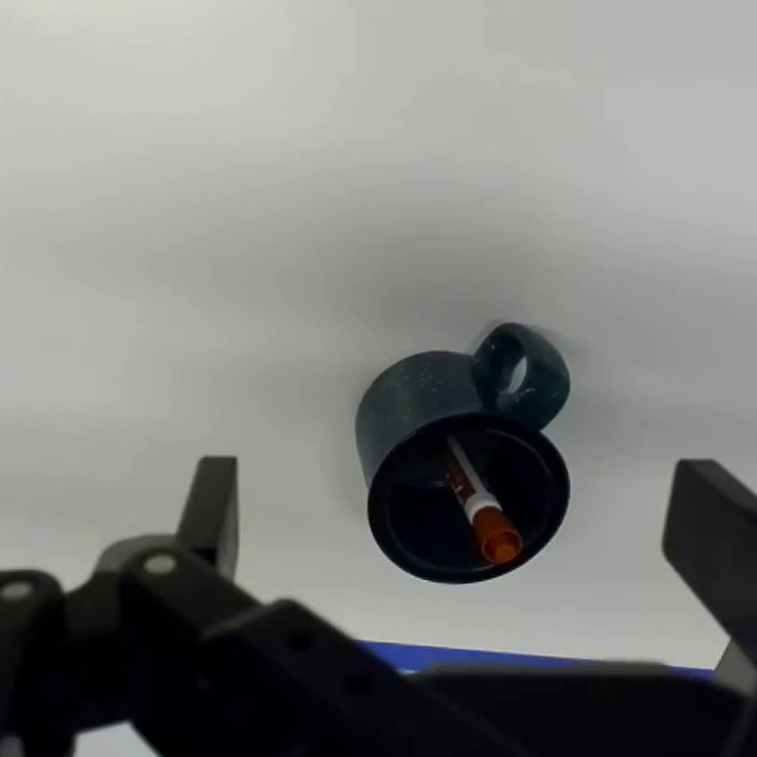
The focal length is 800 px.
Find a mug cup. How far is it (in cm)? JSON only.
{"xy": [418, 437], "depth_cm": 38.8}
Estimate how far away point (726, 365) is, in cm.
47.7
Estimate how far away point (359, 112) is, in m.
0.400
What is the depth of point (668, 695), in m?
0.092
